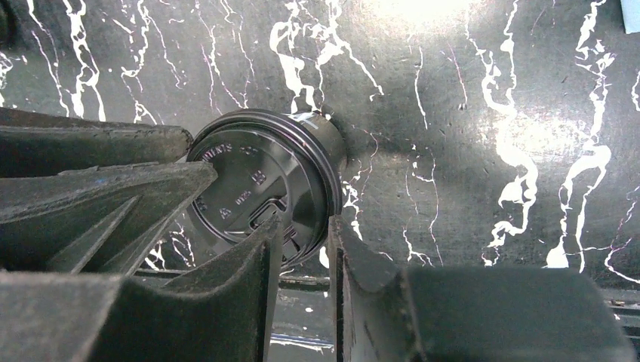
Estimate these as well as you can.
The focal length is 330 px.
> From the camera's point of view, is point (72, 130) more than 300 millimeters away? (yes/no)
No.
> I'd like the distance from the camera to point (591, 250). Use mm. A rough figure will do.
228
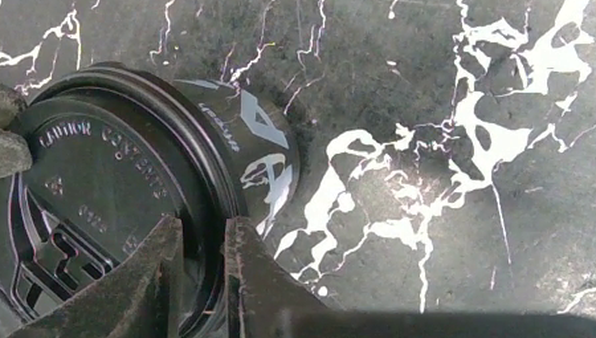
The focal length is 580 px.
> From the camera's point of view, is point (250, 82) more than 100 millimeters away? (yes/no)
Yes.
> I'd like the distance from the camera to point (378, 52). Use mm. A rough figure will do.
223
